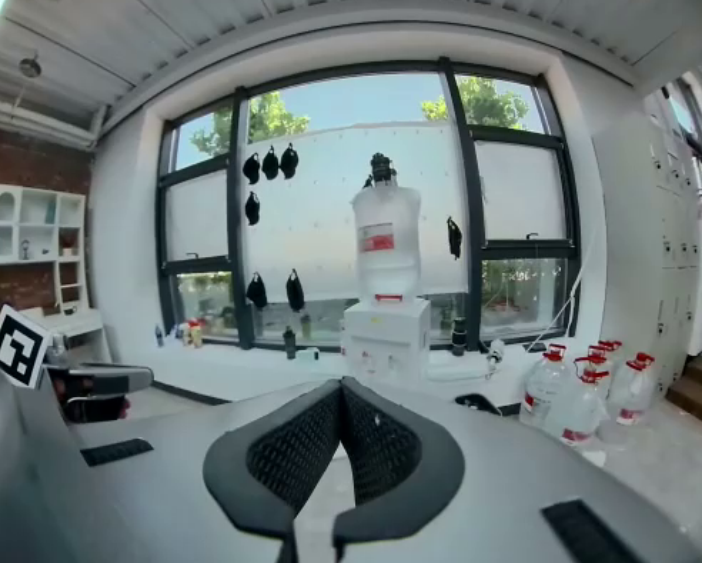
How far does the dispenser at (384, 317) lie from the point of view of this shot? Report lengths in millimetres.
772 mm.
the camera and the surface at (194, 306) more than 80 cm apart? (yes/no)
Yes.
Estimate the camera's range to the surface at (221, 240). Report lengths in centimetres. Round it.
151 cm.
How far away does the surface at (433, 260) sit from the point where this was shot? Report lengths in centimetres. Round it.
141 cm.
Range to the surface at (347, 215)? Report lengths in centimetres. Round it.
144 cm.
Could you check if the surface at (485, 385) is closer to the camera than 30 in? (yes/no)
No.
